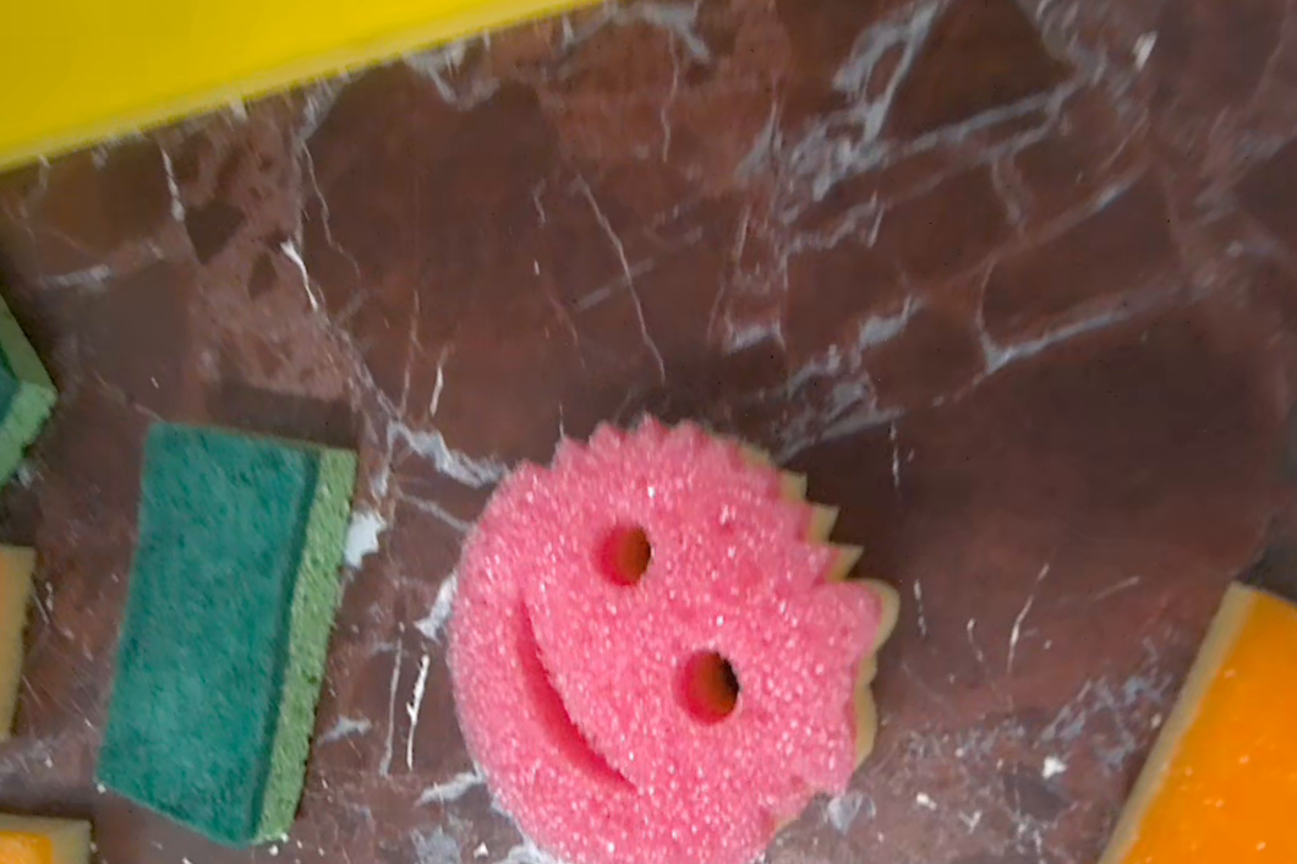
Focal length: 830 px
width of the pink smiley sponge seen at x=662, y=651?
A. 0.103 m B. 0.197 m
A

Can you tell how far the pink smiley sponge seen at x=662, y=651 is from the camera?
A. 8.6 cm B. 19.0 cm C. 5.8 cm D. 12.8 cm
B

